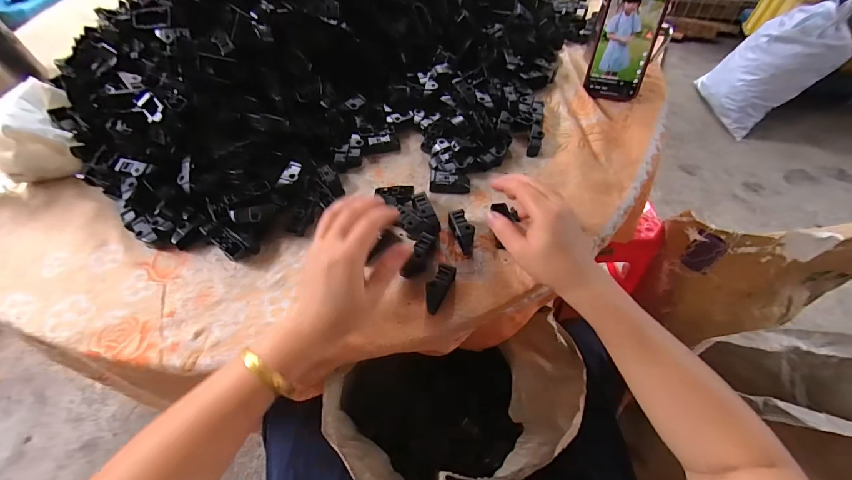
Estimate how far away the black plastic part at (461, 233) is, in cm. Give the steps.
Edges: (450, 211), (472, 255)
True size ≈ 5.3 cm
Size in the image = √((472 - 450)² + (255 - 211)²) = 49 px
Focal length ≈ 360 px
Depth = focal length × true size / size in the image = 360 × 5.3 / 49 = 38.9 cm
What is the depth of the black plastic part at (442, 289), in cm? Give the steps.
Edges: (453, 266), (427, 312)
True size ≈ 5.2 cm
Size in the image = √((453 - 427)² + (312 - 266)²) = 53 px
Depth = focal length × true size / size in the image = 360 × 5.2 / 53 = 35.3 cm
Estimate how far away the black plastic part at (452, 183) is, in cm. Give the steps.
Edges: (429, 181), (470, 184)
True size ≈ 4.9 cm
Size in the image = √((470 - 429)² + (184 - 181)²) = 41 px
Depth = focal length × true size / size in the image = 360 × 4.9 / 41 = 43.0 cm
